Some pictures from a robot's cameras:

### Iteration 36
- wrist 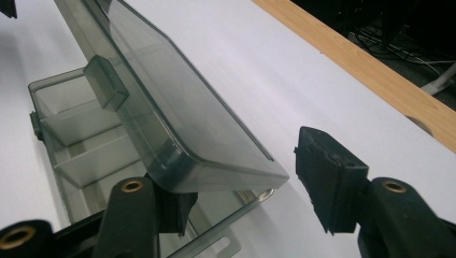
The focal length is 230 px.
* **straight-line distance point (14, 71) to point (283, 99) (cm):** 32

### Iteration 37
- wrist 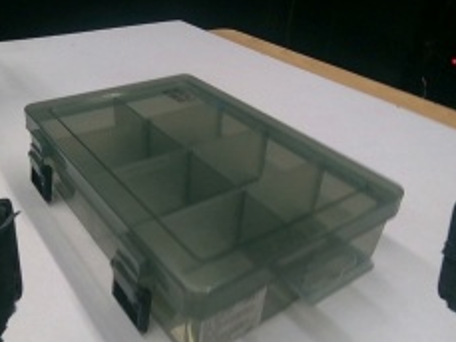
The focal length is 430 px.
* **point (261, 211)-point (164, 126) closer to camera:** point (261, 211)
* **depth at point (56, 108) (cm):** 28
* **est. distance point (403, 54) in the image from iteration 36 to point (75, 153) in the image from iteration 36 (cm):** 189
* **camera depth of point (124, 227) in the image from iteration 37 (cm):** 19
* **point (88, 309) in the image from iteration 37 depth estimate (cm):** 20
